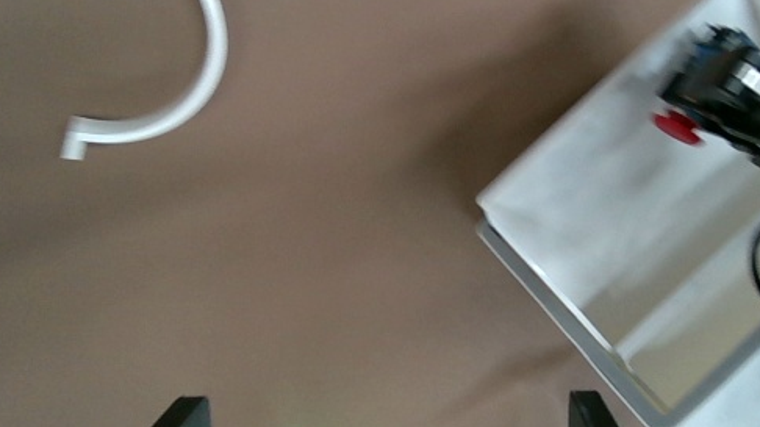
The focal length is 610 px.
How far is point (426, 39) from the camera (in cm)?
51.8
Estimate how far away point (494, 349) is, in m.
0.706
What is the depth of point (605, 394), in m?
0.811
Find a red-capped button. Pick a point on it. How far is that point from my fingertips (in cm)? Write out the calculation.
Where the fingertips would meet: pixel (393, 406), depth ≈ 16.4 cm
Red-capped button: pixel (674, 124), depth ≈ 44.1 cm
Forward = object depth - fingertip depth = 44.1 - 16.4 = 27.7 cm
Right of the fingertips ≈ 18.8 cm
Down from the fingertips ≈ -10.1 cm
Distance = √(forward² + right² + down²) = √(27.7² + 18.8² + (-10.1)²) = 35.0 cm
